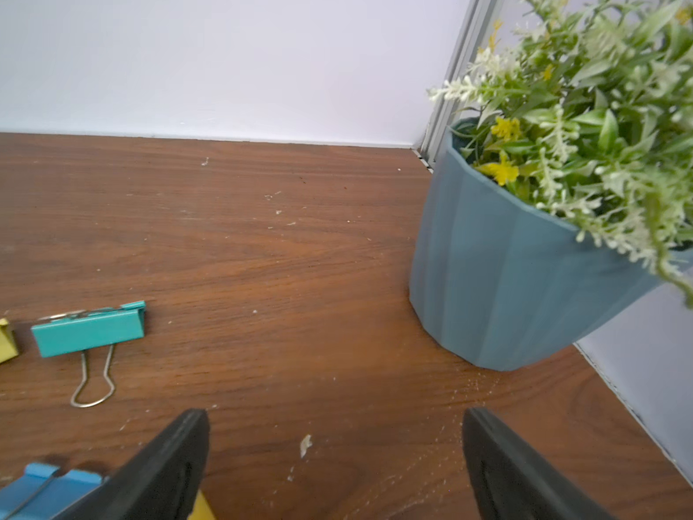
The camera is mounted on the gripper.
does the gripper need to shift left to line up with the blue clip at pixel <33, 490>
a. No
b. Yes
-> b.
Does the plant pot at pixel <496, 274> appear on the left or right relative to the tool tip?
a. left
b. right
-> b.
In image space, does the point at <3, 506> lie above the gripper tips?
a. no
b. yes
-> a.
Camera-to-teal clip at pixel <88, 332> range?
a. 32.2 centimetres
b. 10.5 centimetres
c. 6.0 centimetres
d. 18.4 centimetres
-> d.
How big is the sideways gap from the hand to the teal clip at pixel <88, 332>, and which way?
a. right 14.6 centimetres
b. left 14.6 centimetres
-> b.
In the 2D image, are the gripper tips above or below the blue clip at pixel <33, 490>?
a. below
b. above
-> b.
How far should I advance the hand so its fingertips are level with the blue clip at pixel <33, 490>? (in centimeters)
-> 0.9 centimetres
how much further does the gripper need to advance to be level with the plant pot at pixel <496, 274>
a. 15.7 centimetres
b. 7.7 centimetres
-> b.
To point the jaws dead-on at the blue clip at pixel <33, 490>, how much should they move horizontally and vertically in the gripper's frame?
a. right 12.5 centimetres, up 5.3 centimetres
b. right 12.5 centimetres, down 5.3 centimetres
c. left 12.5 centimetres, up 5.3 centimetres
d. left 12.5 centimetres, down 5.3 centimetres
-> d.
